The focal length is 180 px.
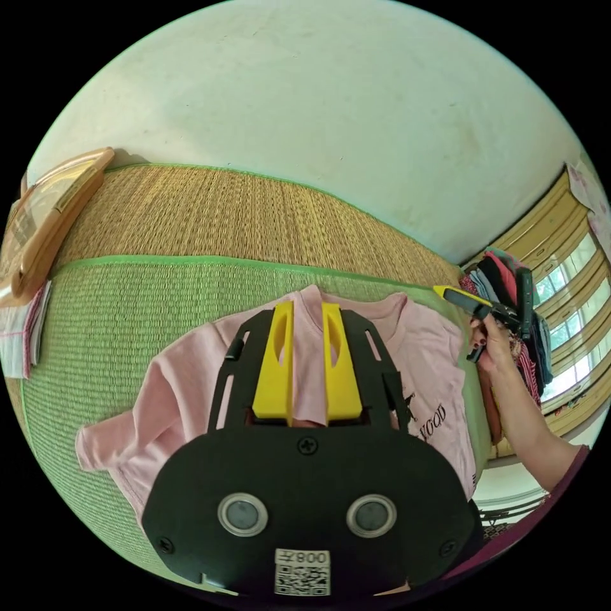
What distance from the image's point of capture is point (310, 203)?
468mm

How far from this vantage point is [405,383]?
339 mm

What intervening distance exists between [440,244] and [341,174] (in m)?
0.932

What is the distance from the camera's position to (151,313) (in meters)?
0.187

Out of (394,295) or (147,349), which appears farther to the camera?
(394,295)

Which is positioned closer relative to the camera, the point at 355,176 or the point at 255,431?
the point at 255,431

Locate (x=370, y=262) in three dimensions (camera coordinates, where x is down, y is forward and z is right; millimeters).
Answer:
(-139, 481, 180)

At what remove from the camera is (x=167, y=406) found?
150 mm

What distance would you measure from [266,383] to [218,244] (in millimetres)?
288

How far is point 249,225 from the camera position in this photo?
12.97 inches

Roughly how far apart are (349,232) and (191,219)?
41.4 cm

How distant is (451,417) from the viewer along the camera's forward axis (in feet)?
1.204

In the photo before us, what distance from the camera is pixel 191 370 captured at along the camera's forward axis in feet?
0.590

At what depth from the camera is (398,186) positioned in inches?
22.41

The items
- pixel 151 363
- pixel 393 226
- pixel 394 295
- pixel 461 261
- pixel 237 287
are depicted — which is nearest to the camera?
pixel 151 363

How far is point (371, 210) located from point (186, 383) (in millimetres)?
817

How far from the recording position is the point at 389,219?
0.725 metres

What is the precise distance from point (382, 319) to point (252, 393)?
0.373 meters

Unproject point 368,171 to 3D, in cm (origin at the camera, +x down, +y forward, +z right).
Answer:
(-49.0, 49.6, 21.5)

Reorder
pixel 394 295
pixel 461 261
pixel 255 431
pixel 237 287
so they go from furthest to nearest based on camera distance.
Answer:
pixel 461 261
pixel 394 295
pixel 237 287
pixel 255 431

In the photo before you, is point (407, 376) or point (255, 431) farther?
point (407, 376)

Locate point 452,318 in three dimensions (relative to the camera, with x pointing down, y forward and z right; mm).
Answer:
(31, 653, 650)

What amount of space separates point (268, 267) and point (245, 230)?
9.7 cm
